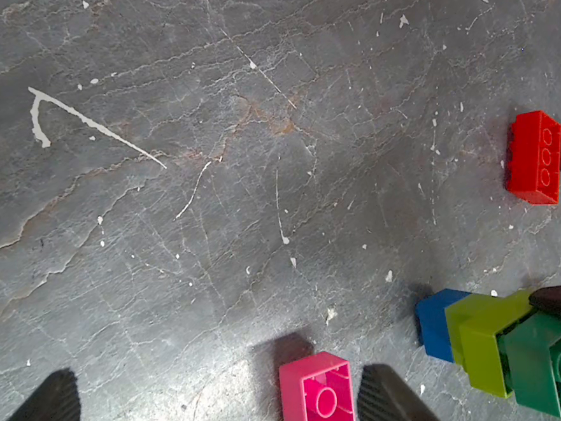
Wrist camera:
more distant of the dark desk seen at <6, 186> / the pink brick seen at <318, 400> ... the pink brick
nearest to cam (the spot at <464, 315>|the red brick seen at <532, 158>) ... the spot at <464, 315>
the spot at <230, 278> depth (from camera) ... 22 cm
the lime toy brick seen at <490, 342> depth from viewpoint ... 25 cm
